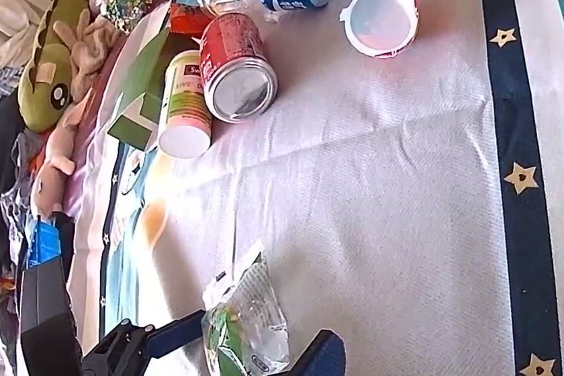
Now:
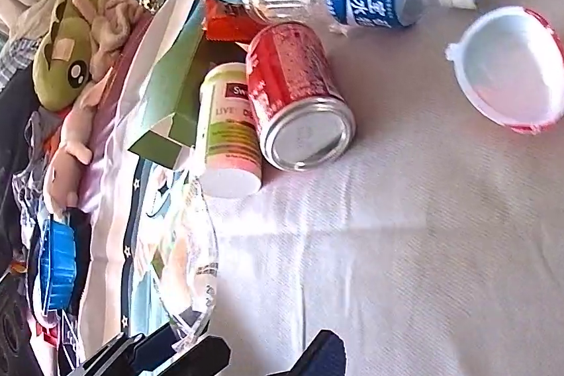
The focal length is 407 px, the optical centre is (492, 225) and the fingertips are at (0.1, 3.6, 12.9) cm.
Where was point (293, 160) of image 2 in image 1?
[230, 112]
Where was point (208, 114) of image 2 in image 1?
[170, 89]
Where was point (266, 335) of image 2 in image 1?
[207, 260]
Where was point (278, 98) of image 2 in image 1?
[218, 61]
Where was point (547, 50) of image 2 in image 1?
out of view
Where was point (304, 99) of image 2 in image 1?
[236, 58]
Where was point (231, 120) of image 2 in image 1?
[187, 91]
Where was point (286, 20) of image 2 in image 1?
[229, 11]
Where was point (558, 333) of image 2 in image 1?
[414, 205]
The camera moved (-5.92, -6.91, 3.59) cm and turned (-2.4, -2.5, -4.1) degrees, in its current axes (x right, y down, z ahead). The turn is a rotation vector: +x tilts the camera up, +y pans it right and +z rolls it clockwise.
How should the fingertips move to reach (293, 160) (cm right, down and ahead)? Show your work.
In image 1: (230, 112)
Lens distortion: too large to triangulate
Estimated depth ≈ 21.1 cm
Right of the camera ≈ -11.4 cm
Down from the camera ≈ -3.7 cm
From the fingertips = (right, down, depth) - fingertips = (-11.4, -3.7, 21.1) - (0.1, 3.6, 12.9) = (-11.5, -7.3, 8.2) cm
Between the fingers? no
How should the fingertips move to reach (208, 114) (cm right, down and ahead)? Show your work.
In image 1: (170, 89)
Lens distortion: too large to triangulate
Estimated depth ≈ 21.6 cm
Right of the camera ≈ -18.9 cm
Down from the camera ≈ -7.4 cm
From the fingertips = (right, down, depth) - fingertips = (-18.9, -7.4, 21.6) - (0.1, 3.6, 12.9) = (-19.0, -11.0, 8.7) cm
Between the fingers? no
